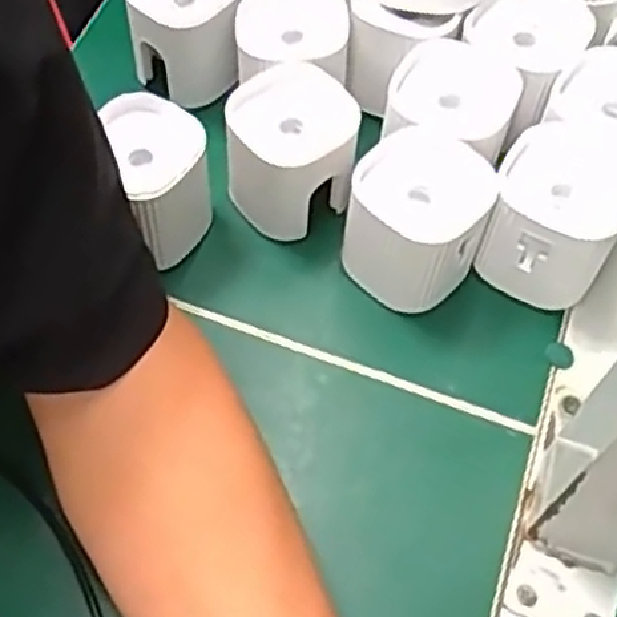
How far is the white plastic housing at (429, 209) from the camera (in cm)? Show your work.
Opposite edges: (447, 136), (382, 305)
Actual size ≈ 8.1 cm
Size in pixels = √((447 − 382)² + (305 − 136)²) = 181 px
Focal length ≈ 900 px
Distance from the camera = focal length × actual size ÷ size in pixels = 900 × 8.1 ÷ 181 = 40.3 cm
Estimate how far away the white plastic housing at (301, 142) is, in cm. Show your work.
Opposite edges: (294, 62), (294, 241)
Actual size ≈ 8.5 cm
Size in pixels = 241 − 62 = 179 px
Distance from the camera = focal length × actual size ÷ size in pixels = 900 × 8.5 ÷ 179 = 42.7 cm
